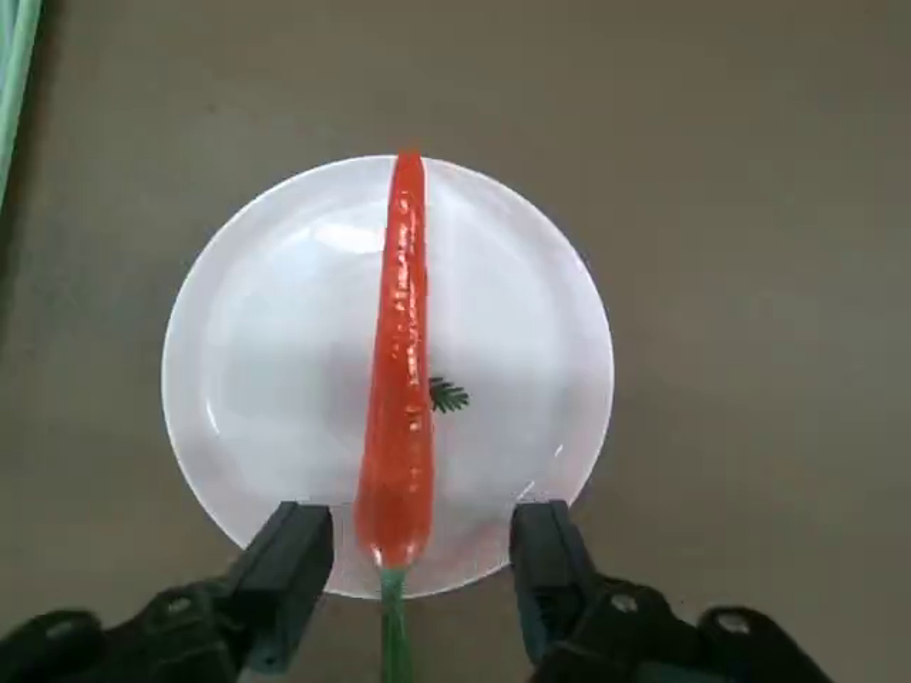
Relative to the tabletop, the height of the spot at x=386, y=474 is 3.4 cm.
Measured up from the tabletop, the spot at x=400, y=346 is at 2.9 cm.
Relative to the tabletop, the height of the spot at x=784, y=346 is 0.0 cm.
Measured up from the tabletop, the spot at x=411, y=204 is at 2.1 cm.
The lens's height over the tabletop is 24.1 cm.
